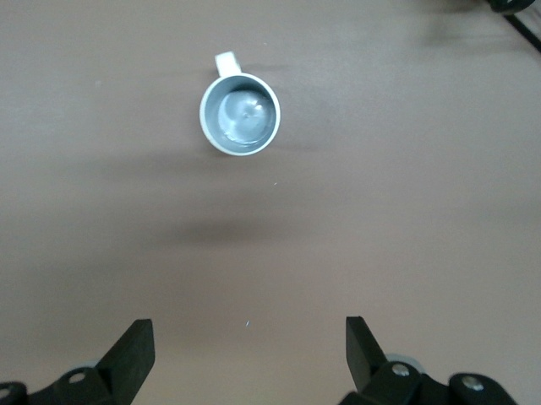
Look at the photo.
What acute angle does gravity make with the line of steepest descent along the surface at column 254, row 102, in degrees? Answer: 90 deg
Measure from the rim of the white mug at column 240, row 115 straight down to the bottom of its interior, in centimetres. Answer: 9.3 cm
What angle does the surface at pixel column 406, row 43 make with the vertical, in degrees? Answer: 90 deg
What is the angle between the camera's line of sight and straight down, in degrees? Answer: 15 deg
